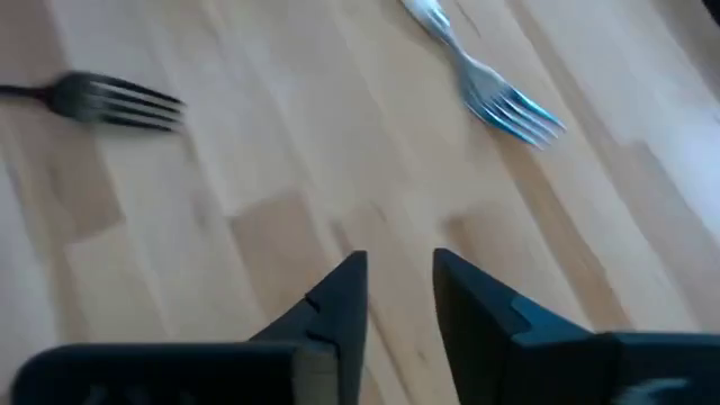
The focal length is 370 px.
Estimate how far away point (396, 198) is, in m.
0.179
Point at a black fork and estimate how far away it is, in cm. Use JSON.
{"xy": [91, 97], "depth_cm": 17.4}
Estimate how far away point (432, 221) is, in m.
0.177
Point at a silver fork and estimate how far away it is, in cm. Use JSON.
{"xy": [501, 106], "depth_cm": 18.5}
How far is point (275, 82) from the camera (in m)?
0.188
